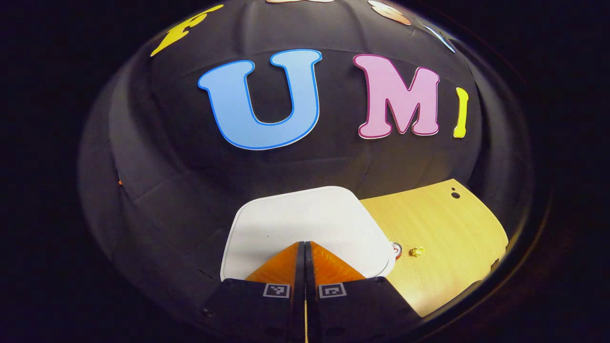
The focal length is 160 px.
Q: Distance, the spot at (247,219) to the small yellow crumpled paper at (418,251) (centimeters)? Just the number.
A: 49.9
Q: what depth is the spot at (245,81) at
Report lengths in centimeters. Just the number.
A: 31.1
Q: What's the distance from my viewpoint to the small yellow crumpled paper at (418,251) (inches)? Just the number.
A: 12.6
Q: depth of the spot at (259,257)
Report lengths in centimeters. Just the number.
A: 16.6
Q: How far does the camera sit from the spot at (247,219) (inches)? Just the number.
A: 9.9
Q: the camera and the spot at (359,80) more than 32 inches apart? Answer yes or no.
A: no
